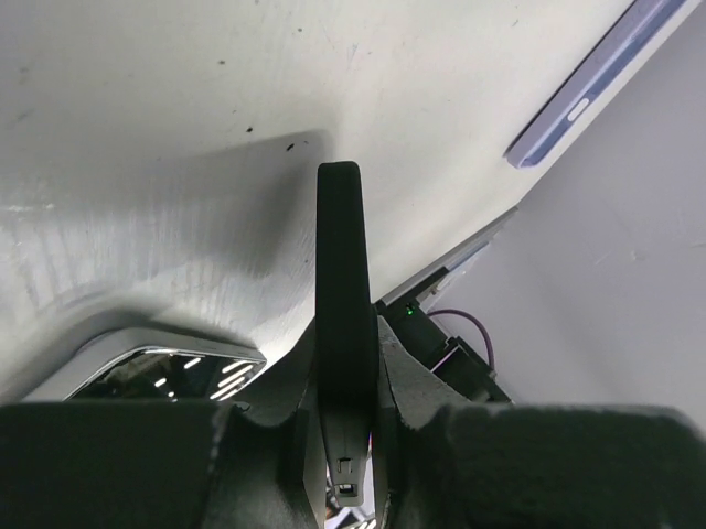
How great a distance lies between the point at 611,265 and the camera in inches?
24.25

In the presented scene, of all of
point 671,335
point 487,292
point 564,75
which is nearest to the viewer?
point 564,75

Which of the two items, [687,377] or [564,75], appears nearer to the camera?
[564,75]

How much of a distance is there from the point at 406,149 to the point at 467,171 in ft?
0.362

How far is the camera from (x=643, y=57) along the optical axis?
426 mm

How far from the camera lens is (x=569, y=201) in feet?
2.022

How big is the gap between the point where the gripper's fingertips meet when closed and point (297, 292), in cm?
7.2

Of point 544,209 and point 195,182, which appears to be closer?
point 195,182

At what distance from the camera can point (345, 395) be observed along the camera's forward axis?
90 mm

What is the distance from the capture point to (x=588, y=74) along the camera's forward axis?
0.898 feet

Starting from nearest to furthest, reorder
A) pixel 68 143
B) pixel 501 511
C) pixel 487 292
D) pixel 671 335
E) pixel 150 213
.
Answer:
pixel 501 511, pixel 68 143, pixel 150 213, pixel 671 335, pixel 487 292

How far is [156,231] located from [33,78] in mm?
47

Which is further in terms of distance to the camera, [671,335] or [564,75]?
[671,335]

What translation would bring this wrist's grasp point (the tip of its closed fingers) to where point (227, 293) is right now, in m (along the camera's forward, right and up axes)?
(0.009, -0.045, 0.009)

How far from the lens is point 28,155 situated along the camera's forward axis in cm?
6.6

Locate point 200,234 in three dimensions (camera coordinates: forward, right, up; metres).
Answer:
(0.116, -0.042, 0.010)

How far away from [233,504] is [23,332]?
3.53 inches

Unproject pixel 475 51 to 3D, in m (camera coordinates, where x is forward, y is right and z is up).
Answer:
(0.151, 0.042, 0.078)

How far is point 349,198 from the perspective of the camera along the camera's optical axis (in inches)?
4.32

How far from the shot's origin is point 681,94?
1.606ft

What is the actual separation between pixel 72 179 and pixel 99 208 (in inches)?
0.40

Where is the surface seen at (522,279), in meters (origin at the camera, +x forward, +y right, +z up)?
(0.715, 0.276, -0.013)

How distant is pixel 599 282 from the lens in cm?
63.6

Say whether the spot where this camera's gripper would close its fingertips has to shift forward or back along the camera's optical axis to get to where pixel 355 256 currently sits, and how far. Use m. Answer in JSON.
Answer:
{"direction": "back", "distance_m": 0.047}

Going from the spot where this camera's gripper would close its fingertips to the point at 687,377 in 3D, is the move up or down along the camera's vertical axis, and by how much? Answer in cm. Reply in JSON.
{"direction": "down", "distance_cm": 13.4}

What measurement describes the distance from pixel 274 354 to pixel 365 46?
209 millimetres
